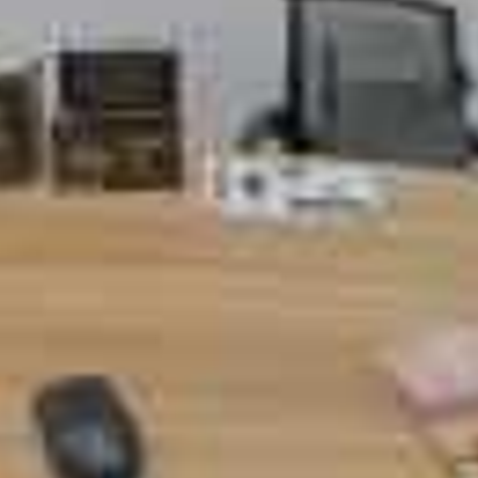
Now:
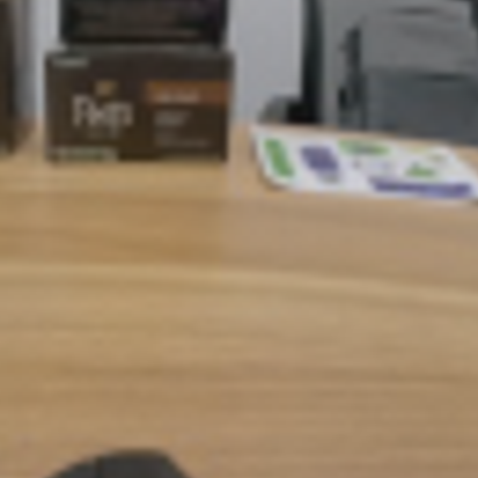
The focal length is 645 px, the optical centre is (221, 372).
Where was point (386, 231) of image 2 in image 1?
[282, 241]
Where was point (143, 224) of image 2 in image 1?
[115, 240]
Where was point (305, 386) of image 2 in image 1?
[193, 344]
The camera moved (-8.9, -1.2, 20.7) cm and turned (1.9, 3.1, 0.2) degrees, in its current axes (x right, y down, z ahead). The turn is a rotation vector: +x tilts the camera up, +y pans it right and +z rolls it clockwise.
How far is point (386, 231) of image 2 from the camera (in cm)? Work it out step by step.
Match in image 1: (282, 241)
Lens distortion: too large to triangulate
Depth by eye ≈ 43.3 cm
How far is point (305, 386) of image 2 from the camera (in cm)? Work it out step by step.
Match in image 1: (193, 344)
Lens distortion: small
Without the rotation = (193, 344) rotated by (-1.9, -3.1, -0.2) degrees = (158, 366)
Disparity in x = 158 - 305 = -147 px
Pixels from centre = 158 - 221 = -63 px
Depth = (focal length * move right - pixels from centre * move ahead) / disparity = (645 * (-8.9) - (-63) * 20.7) / (-147) = (-5740.5 - (-1304.1)) / (-147) = -4436.4 / (-147) = 30.2 cm
